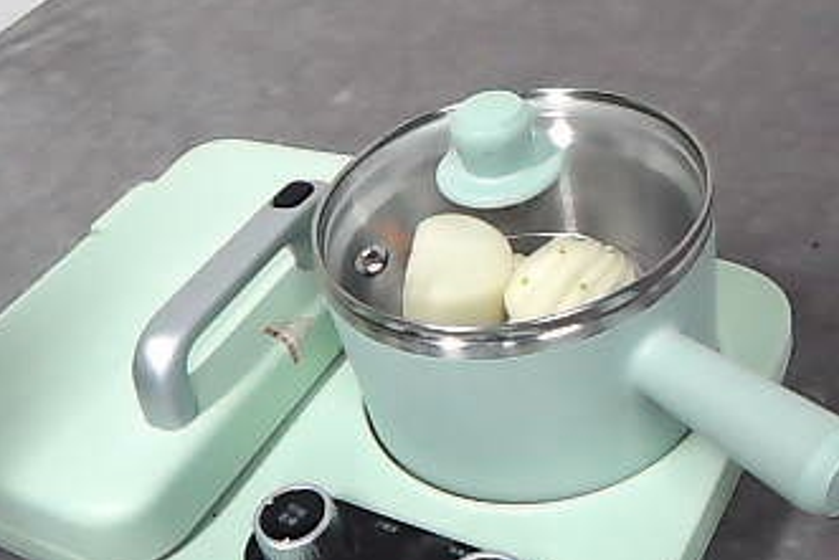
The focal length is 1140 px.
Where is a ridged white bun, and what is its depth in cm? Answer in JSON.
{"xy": [563, 280], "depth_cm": 42.6}
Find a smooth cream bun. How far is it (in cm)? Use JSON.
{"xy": [457, 272], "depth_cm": 44.6}
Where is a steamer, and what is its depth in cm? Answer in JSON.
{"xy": [533, 394], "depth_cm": 40.5}
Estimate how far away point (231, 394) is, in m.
0.485
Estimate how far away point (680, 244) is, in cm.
40.3
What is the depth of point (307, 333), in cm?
51.4
